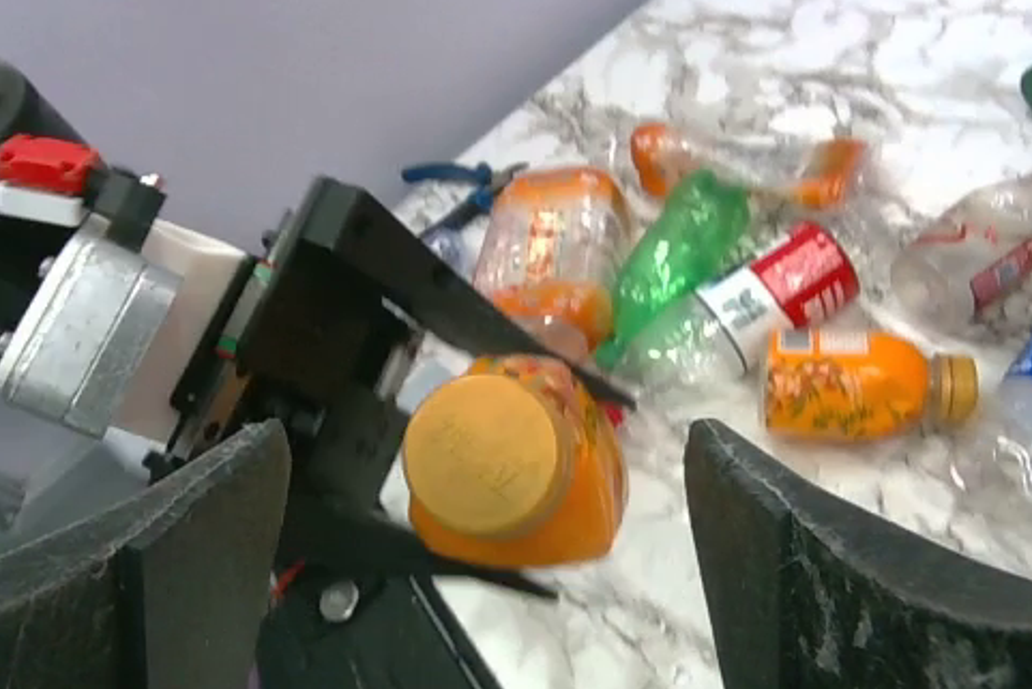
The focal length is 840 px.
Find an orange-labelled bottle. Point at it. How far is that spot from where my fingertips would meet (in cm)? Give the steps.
Where the fingertips would meet: at (484, 441), depth ~ 14.9 cm
Orange-labelled bottle: at (513, 462), depth ~ 19.4 cm
Ahead = object depth - fingertip depth = 19.4 - 14.9 = 4.5 cm
Right of the fingertips ~ 0.5 cm
Down from the fingertips ~ 1.1 cm
Distance = sqrt(ahead**2 + right**2 + down**2) = sqrt(4.5**2 + 0.5**2 + 1.1**2) = 4.7 cm
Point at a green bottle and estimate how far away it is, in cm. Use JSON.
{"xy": [698, 228], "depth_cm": 59.1}
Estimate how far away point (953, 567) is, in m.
0.08
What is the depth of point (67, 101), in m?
0.67
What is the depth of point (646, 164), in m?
0.65
